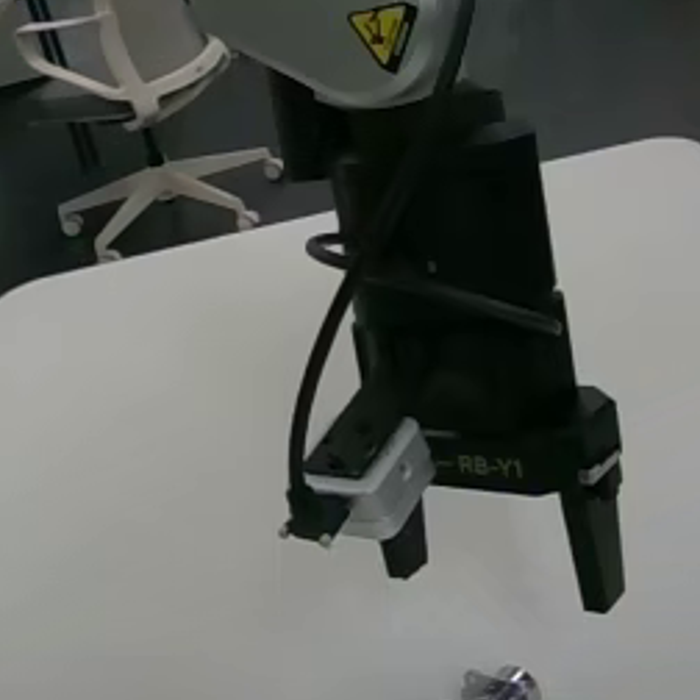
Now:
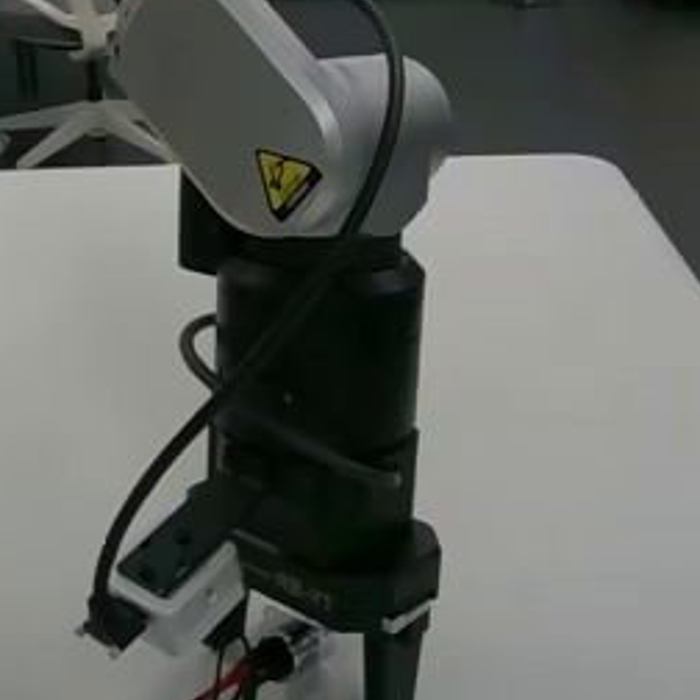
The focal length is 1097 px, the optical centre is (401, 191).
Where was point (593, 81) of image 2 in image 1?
[639, 47]
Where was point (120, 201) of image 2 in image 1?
[217, 273]
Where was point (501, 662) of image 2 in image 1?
out of view
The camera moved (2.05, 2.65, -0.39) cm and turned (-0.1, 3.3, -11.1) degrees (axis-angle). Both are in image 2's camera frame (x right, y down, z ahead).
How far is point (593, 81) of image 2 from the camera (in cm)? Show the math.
In image 1: (639, 47)
Lens distortion: small
With the camera's turn undone = (639, 47) rotated by (0.1, -3.3, 11.1) degrees = (597, 89)
Disparity in y = 89 − 81 = 8 px, too small to triangulate
Depth by eye ≈ 423.3 cm
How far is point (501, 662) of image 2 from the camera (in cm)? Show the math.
In image 1: out of view, so can't triangulate
Depth by eye ≈ 51.4 cm
